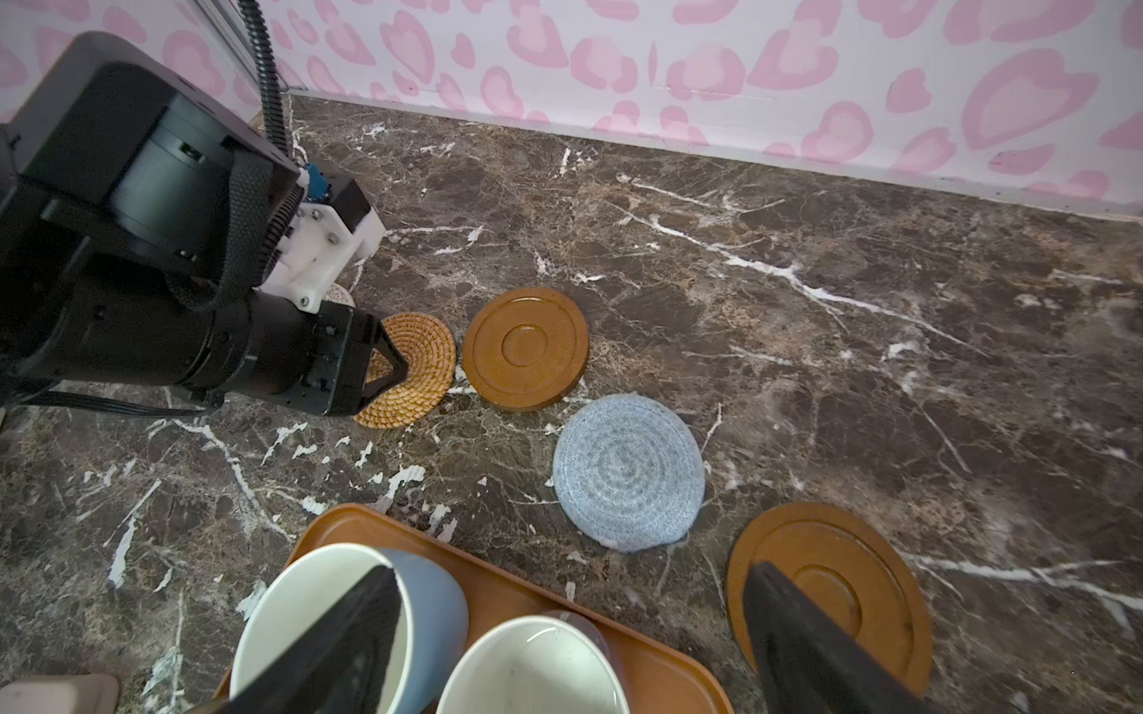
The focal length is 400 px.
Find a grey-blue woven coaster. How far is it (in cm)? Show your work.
Pixel: (628, 479)
Endpoints: (555, 489), (700, 454)
Span in pixels = √((700 - 555)² + (489 - 454)²) = 149 px
True span ≈ 10.6 cm
Distance = focal length · true span / span in pixels = 400 · 10.6 / 149 = 28.5 cm
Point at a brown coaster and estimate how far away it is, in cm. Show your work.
Pixel: (418, 333)
Endpoints: (395, 427), (428, 315)
Span in pixels = √((428 - 395)² + (427 - 315)²) = 117 px
True span ≈ 9.9 cm
Distance = focal length · true span / span in pixels = 400 · 9.9 / 117 = 33.8 cm
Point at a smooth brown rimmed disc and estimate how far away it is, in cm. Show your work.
Pixel: (525, 340)
Endpoints: (463, 349), (588, 349)
Span in pixels = 588 - 463 = 125 px
True span ≈ 10.7 cm
Distance = focal length · true span / span in pixels = 400 · 10.7 / 125 = 34.2 cm
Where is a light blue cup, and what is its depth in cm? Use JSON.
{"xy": [430, 635], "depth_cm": 18.5}
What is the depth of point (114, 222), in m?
0.147
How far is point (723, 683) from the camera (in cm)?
23.6
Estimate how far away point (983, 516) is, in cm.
25.3
